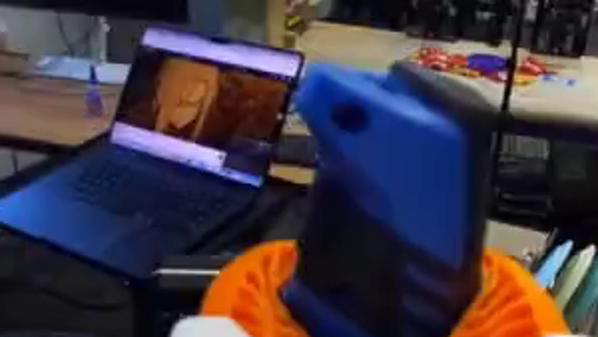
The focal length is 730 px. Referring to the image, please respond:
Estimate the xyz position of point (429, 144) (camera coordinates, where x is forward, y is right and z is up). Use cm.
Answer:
(15.2, 2.8, 0.5)

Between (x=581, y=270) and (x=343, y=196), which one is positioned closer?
(x=343, y=196)

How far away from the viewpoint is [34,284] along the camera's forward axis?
7.891 ft

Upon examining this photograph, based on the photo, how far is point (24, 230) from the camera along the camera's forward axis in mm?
971

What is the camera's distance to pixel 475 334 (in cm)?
15.3

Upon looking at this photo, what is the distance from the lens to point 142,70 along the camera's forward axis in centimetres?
121.7

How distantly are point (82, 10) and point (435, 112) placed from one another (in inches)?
79.32

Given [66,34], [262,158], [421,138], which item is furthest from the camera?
[66,34]

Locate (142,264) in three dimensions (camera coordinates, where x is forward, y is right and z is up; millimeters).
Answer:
(904, -187, -117)

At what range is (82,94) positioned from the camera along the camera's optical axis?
1.78m

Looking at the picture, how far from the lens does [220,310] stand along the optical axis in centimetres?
16.6

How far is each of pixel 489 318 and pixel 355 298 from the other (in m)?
0.03

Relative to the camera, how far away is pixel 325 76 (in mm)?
157

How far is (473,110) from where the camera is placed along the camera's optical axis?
15.3cm

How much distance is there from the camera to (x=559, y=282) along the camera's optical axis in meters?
0.76

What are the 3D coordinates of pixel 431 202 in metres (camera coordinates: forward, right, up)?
(0.155, 0.029, -0.007)

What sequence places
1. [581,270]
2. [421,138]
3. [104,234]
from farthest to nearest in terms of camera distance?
[104,234], [581,270], [421,138]

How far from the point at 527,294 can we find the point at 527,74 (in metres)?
2.52

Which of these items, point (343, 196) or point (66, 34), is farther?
point (66, 34)

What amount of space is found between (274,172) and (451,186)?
133.2cm

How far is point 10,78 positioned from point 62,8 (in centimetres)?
29.3

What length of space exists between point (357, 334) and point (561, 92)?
233.6 centimetres

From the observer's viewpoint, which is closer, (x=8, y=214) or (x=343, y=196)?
(x=343, y=196)
